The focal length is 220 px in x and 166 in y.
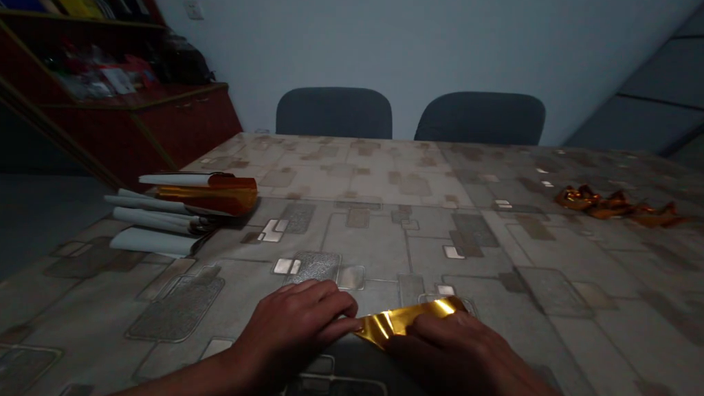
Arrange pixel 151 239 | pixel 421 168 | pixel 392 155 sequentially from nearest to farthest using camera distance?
1. pixel 151 239
2. pixel 421 168
3. pixel 392 155

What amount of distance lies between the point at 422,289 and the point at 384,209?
0.18 meters

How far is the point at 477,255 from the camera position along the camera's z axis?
32.0cm

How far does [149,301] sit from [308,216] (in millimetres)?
235

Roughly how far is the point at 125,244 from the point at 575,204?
766 millimetres

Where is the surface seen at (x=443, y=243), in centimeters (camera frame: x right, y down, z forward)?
(14.1, 9.2, 33.6)

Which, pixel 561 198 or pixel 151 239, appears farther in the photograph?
pixel 561 198

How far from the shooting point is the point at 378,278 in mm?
282

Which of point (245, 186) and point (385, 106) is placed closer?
point (245, 186)

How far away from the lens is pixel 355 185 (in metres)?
0.47

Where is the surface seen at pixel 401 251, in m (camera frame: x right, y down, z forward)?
(0.073, 0.104, 0.319)

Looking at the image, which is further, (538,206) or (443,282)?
(538,206)

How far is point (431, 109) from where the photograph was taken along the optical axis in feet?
2.29

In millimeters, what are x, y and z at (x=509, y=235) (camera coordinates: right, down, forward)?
(257, 82, 353)

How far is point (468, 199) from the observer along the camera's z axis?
43.5cm

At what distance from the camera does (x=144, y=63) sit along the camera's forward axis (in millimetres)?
1203

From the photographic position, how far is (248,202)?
37.5 cm

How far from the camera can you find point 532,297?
268mm

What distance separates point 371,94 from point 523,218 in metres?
0.66

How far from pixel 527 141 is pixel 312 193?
73.8 cm

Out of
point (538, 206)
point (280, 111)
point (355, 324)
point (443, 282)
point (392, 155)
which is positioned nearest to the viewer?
point (355, 324)

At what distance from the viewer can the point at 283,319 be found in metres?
0.19

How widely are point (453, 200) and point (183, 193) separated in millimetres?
498
